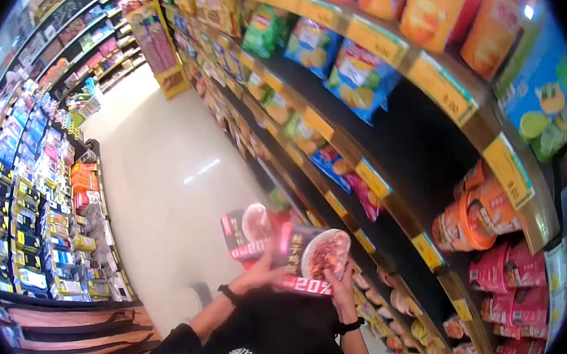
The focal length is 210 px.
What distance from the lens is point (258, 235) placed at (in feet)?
2.23

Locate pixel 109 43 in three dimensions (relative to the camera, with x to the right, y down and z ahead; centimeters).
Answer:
(-289.9, -224.8, 196.7)

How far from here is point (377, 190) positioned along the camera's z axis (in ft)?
1.30

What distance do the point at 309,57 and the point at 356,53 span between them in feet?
0.50

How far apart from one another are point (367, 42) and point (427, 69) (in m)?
0.09

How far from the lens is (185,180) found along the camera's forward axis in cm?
224.9

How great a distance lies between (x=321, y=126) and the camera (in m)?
0.46

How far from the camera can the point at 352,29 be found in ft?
0.73

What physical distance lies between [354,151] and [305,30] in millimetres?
333

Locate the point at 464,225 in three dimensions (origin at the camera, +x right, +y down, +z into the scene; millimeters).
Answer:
(285, 75, 227)

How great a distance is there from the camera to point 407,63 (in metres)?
0.19

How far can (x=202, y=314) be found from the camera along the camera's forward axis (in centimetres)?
38.6

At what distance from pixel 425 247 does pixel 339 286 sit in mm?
205

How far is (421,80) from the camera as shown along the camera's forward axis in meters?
0.18

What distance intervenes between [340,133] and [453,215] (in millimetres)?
290

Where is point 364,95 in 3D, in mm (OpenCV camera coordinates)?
(173, -175, 395)

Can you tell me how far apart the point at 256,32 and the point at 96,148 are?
2599 mm

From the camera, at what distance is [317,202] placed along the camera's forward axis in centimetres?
85.8
